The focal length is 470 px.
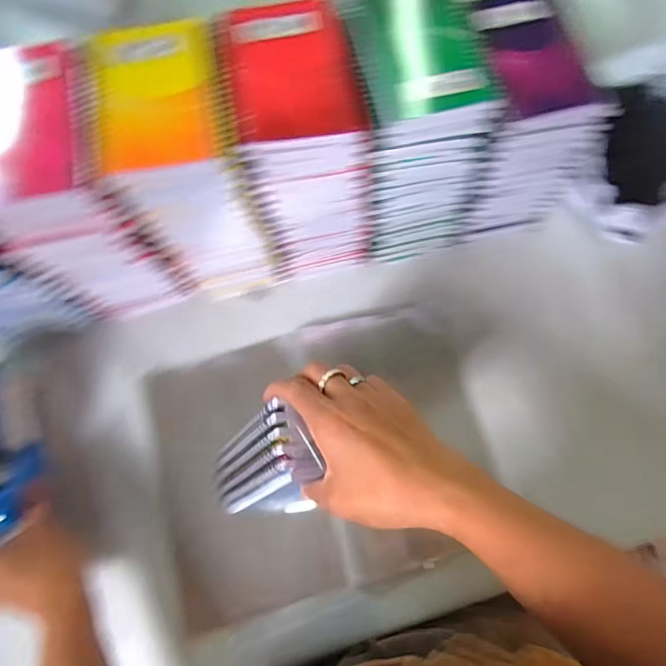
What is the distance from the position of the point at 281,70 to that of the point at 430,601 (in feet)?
1.478

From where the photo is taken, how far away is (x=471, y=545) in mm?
244

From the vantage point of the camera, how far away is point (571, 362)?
0.492 metres

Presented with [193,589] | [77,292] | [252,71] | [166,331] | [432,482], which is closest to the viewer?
[432,482]

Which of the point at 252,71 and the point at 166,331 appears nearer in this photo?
the point at 252,71

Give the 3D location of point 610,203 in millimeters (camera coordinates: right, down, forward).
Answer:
(280, -130, 466)

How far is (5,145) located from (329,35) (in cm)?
25.2

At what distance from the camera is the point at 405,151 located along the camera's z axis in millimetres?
388

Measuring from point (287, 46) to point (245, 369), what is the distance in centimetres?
30.3

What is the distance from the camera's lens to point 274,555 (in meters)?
0.446

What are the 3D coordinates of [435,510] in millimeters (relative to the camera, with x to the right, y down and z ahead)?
(57, 98, 248)

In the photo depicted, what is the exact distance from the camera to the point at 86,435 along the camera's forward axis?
498 mm

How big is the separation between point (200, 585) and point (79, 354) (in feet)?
0.886

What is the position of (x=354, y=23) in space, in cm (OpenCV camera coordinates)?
(1.8, -23.8, 38.4)

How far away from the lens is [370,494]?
0.851 feet

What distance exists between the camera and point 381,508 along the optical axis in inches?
10.07

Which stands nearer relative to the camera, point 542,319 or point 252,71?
point 252,71

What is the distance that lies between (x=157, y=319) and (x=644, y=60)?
57.7 cm

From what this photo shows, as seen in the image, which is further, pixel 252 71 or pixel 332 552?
pixel 332 552

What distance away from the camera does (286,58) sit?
369mm

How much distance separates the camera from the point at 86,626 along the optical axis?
0.364m

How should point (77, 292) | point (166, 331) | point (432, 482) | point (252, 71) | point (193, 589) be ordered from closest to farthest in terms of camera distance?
point (432, 482), point (252, 71), point (193, 589), point (77, 292), point (166, 331)

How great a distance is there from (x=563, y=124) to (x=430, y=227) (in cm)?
15.1
